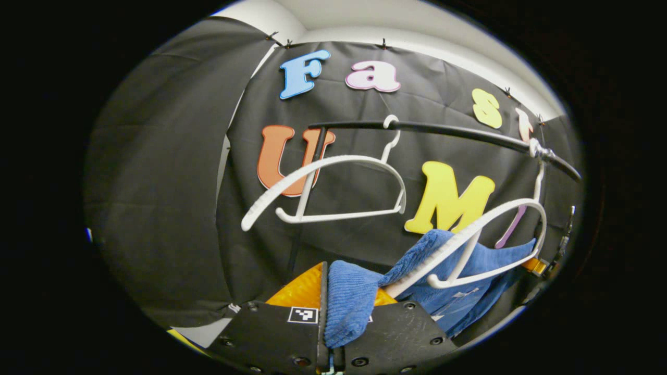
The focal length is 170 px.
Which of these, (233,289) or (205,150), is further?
(233,289)

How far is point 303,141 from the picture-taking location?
573mm

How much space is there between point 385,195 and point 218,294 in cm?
105.6

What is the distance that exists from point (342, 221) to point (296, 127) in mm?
424

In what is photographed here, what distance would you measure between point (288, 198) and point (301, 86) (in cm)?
52.0

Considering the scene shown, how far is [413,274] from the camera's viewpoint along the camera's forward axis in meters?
0.094

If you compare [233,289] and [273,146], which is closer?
[273,146]

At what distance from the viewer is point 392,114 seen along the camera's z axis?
1.660ft

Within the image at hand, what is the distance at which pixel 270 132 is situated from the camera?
580 millimetres

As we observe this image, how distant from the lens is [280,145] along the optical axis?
57.8 cm

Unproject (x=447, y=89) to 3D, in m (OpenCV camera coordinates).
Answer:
(0.489, -0.490, 0.451)

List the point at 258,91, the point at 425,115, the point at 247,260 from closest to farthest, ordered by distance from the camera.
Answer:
the point at 425,115 → the point at 258,91 → the point at 247,260

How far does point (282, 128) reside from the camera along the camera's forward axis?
22.57 inches

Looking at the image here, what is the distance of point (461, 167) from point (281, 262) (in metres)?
0.832

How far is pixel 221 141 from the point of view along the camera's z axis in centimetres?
54.8

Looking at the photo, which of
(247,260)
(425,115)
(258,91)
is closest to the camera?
(425,115)

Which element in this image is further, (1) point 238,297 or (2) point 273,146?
(1) point 238,297

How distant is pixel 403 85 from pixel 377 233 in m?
0.655

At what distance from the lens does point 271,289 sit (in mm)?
695

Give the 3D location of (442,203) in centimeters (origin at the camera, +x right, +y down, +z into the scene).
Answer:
(36.9, 5.0, 47.4)

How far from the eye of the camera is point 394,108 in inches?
19.81

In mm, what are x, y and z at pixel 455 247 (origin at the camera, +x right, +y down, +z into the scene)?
(89, 47, 91)

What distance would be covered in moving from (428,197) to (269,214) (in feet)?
1.884
